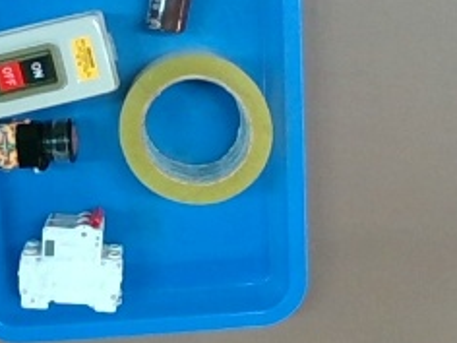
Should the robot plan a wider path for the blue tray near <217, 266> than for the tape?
yes

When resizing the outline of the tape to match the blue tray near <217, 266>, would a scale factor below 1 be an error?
yes

